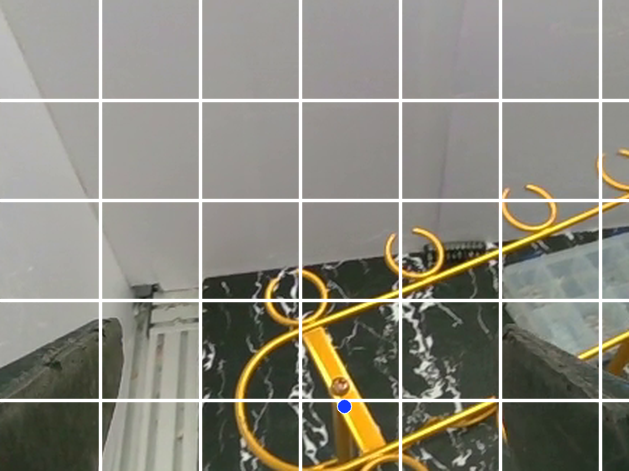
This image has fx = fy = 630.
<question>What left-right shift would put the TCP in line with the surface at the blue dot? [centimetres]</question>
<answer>right: 1.7</answer>
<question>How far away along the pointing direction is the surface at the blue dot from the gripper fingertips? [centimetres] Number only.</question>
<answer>5.8</answer>
